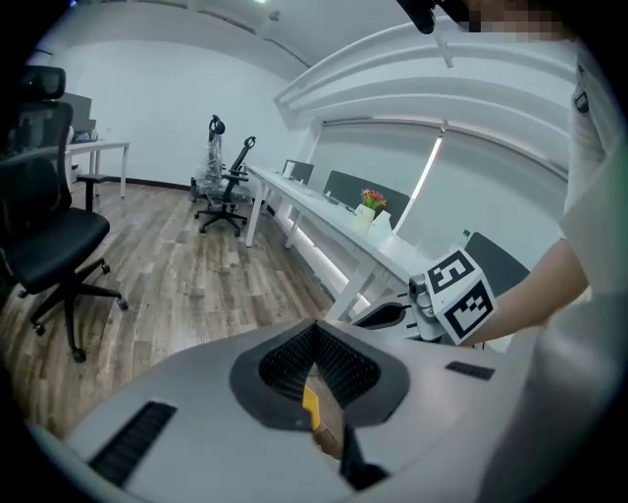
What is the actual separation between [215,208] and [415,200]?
224.9cm

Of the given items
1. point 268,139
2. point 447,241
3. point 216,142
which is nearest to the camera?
point 447,241

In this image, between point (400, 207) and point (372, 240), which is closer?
point (372, 240)

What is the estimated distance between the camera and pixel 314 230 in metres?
2.01

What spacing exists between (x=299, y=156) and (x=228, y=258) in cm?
186.6

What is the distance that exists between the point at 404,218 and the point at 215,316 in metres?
1.50

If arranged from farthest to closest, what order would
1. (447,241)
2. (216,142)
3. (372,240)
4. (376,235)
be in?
(216,142) → (447,241) → (376,235) → (372,240)

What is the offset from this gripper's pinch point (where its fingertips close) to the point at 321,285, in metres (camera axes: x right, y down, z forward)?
(0.065, 0.308, 1.318)

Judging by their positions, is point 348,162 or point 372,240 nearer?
point 372,240

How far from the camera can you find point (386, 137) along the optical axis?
1.20 meters

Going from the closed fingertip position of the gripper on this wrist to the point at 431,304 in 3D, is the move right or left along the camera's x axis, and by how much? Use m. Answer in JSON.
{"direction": "right", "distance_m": 0.127}

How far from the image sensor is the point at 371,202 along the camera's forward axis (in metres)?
0.86

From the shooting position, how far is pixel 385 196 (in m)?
0.90

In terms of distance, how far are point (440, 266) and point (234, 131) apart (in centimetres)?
311.0

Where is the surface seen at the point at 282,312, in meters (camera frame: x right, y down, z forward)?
(-0.219, 0.444, 0.965)

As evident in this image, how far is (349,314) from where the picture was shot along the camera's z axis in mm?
1181

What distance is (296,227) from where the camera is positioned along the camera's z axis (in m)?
1.72

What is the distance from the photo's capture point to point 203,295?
2.639 ft

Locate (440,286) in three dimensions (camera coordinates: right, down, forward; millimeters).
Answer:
(137, 41, 130)

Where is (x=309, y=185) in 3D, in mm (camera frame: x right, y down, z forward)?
(-65, -959, 2147)

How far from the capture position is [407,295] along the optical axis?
196mm

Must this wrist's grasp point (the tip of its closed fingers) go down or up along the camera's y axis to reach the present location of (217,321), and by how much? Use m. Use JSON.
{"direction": "down", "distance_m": 0.364}

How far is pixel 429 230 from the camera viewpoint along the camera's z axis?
0.93 m

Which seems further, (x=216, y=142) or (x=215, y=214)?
(x=215, y=214)

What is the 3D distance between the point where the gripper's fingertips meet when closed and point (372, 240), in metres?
0.38

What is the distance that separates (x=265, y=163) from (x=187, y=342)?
114.66 inches

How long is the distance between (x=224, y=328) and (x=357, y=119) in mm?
2387
